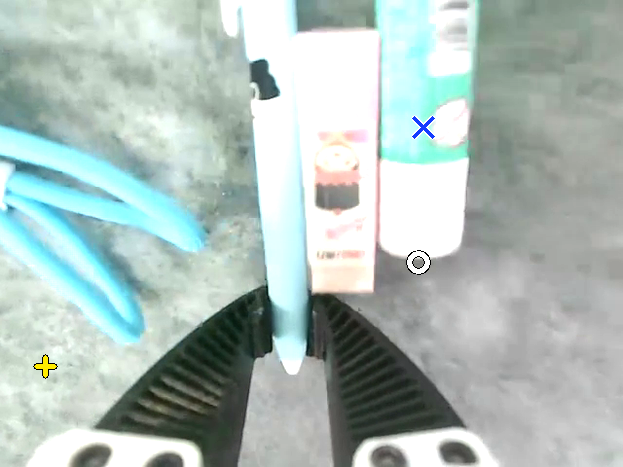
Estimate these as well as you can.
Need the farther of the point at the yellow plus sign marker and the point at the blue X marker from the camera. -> the point at the yellow plus sign marker
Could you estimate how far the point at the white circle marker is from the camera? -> 125 mm
